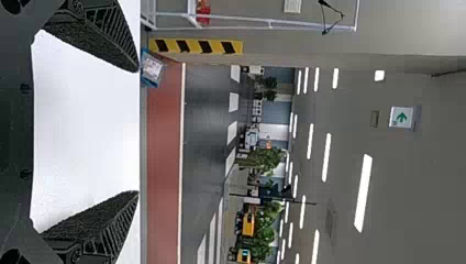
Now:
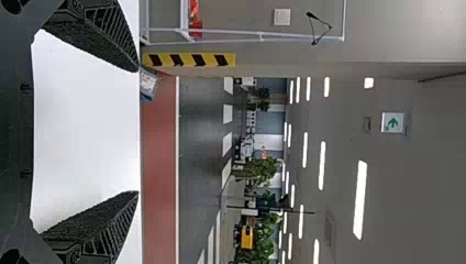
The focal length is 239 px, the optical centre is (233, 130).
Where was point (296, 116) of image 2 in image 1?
[302, 106]
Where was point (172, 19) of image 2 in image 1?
[179, 3]
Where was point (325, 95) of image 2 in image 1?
[334, 86]
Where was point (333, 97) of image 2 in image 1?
[341, 89]
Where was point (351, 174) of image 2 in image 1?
[355, 167]
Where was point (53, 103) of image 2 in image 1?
[45, 92]
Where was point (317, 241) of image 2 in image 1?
[317, 231]
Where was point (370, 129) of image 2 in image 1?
[378, 123]
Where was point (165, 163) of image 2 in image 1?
[169, 149]
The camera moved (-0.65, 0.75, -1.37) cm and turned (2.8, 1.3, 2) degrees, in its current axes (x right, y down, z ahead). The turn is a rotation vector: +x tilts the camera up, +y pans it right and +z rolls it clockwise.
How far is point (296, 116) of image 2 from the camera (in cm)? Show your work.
Same point in image 1: (302, 106)
Lens distortion: small
With the camera's turn undone = (302, 106) rotated by (-2.8, -1.3, -2) degrees = (295, 116)
Disparity in x = 295 - 296 = -1 px, too small to triangulate
Depth by eye ≈ 1069.0 cm
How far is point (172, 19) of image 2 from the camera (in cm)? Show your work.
Same point in image 1: (179, 3)
Lens distortion: small
With the camera's turn undone = (179, 3) rotated by (-2.8, -1.3, -2) degrees = (171, 19)
Disparity in x = 171 - 172 = -1 px, too small to triangulate
Depth by eye ≈ 193.5 cm
